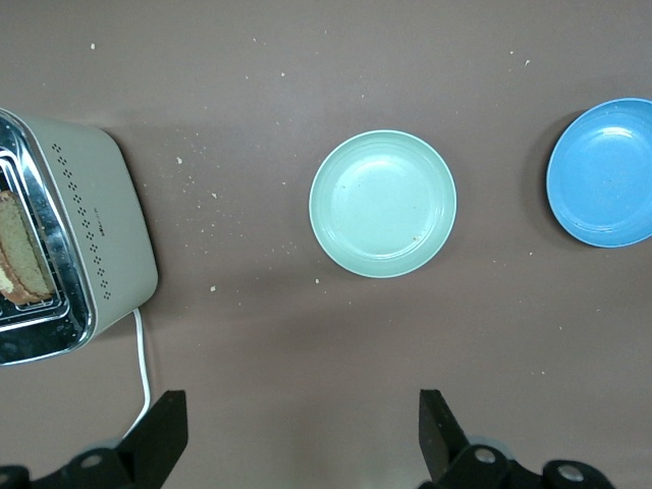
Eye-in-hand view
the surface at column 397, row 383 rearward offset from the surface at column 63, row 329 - 22 centimeters
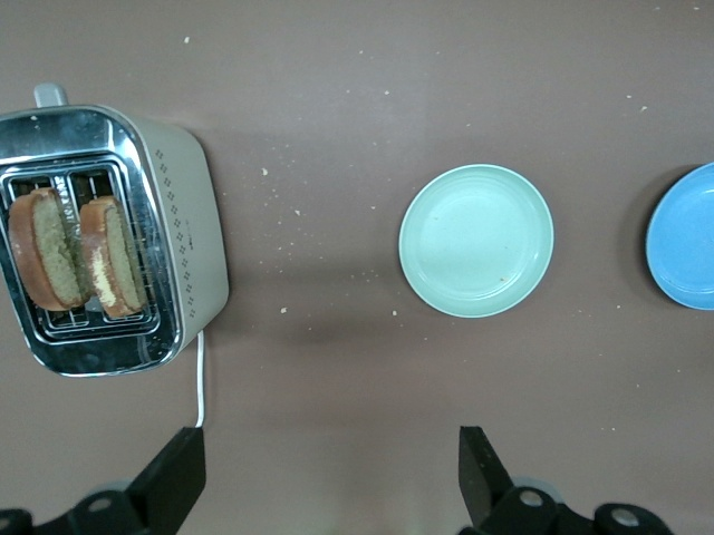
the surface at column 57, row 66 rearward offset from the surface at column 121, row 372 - 10 centimeters
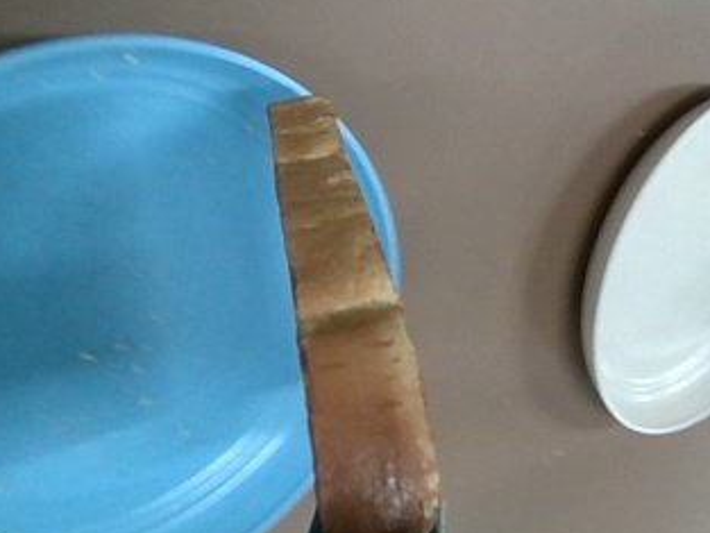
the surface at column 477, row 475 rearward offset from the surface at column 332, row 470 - 33 centimeters
